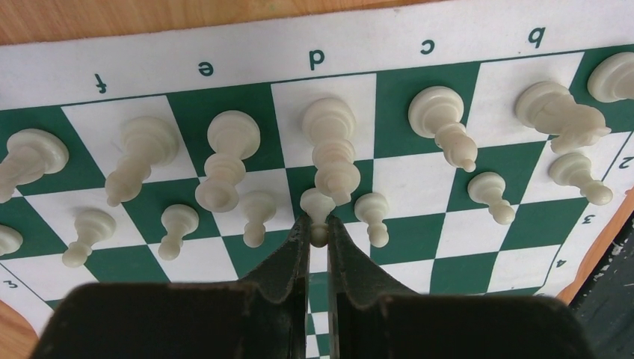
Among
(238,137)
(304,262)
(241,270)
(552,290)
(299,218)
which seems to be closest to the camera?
(304,262)

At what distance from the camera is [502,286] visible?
202 mm

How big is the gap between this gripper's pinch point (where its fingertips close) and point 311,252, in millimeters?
29

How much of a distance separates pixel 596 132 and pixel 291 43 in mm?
98

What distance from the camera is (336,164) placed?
0.301 ft

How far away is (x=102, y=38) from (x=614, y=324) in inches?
14.73

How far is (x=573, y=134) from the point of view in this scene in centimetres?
10.2

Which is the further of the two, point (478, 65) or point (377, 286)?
point (478, 65)

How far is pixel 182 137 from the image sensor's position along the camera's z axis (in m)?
0.123

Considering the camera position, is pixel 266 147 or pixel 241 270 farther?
pixel 241 270

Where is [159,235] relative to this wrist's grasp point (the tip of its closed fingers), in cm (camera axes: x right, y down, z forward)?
(-7.7, 0.8, 0.6)

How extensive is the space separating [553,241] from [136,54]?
0.219 m

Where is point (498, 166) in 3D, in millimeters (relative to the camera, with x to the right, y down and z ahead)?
(78, -7, 143)

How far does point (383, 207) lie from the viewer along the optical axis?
5.78 inches

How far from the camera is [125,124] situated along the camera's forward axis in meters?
0.118

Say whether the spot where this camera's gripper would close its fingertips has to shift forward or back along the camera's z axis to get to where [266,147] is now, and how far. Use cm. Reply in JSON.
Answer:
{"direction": "back", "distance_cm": 2.1}

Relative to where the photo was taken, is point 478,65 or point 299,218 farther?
point 299,218

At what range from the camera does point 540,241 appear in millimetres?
179

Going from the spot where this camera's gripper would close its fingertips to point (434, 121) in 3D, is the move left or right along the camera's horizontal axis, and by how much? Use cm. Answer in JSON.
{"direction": "right", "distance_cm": 4.1}

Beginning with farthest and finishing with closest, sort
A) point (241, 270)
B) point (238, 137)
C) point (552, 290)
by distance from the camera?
point (552, 290) → point (241, 270) → point (238, 137)

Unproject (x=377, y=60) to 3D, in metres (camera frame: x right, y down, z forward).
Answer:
(0.019, -0.041, 0.110)

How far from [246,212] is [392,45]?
0.290ft

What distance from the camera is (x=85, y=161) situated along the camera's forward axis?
12.6 centimetres

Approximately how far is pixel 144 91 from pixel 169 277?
0.109 m

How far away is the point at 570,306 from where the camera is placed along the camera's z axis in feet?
0.781

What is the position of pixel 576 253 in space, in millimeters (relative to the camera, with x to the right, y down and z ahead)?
(149, 42, 189)
